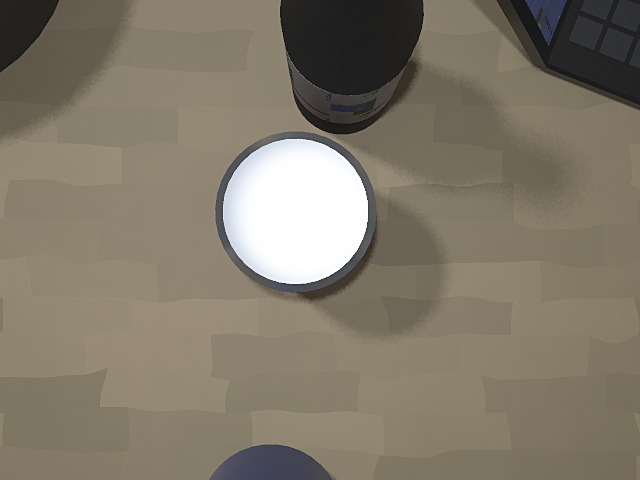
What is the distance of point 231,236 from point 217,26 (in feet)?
0.559

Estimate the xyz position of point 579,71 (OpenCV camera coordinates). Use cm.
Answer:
(15.2, -9.9, 43.3)

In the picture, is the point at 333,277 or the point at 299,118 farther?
the point at 299,118

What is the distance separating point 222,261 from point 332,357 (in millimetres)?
88

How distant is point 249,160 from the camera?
0.334 m

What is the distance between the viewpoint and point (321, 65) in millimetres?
299

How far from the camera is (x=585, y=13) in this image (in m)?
0.433

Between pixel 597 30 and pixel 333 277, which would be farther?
pixel 597 30

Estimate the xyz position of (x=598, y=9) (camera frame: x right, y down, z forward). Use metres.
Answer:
(0.163, -0.135, 0.432)

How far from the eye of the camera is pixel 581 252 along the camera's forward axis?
44.4 cm

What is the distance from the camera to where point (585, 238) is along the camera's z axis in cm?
44.4

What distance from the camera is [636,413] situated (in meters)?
0.443

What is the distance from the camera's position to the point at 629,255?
44.4cm

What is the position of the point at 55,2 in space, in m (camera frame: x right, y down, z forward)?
(-0.158, -0.142, 0.442)

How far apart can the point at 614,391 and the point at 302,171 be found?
0.810 feet

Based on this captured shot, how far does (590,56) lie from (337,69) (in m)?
0.207

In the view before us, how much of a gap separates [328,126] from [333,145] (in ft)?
0.292

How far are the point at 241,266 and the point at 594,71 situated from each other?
0.807ft

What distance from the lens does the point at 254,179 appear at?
33.4 cm

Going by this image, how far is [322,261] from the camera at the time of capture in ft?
1.095
